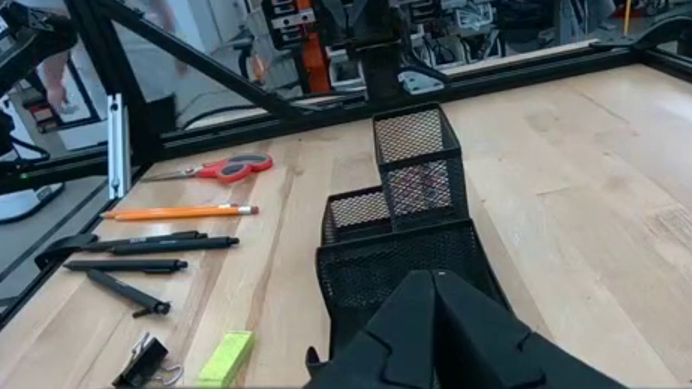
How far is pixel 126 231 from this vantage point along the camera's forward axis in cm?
53.7

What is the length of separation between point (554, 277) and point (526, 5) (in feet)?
8.07

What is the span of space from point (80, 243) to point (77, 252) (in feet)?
0.04

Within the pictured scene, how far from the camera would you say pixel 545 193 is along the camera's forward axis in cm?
40.8

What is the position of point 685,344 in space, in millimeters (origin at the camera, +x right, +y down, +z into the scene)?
(180, 80, 243)

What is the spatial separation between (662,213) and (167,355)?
0.37m

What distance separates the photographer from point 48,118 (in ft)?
12.09

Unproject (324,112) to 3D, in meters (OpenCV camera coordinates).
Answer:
(-0.030, -0.116, 0.699)

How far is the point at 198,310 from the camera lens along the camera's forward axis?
0.38m

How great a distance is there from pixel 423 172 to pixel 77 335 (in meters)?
0.29

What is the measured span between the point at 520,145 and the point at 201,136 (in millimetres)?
455

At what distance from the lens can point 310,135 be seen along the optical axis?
685mm

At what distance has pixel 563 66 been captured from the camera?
2.181 ft

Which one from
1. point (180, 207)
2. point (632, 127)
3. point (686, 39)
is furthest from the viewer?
point (686, 39)

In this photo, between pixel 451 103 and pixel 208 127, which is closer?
pixel 451 103

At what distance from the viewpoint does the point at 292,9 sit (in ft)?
1.73

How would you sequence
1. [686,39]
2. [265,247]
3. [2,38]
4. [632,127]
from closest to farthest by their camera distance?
1. [265,247]
2. [632,127]
3. [686,39]
4. [2,38]

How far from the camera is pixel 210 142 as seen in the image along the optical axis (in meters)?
0.72

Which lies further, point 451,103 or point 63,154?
point 63,154

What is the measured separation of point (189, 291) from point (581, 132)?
41.5 centimetres

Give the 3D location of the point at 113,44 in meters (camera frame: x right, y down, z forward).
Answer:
(-0.303, -0.197, 0.661)

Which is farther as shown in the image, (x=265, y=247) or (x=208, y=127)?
(x=208, y=127)

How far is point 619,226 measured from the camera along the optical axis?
34.4 cm
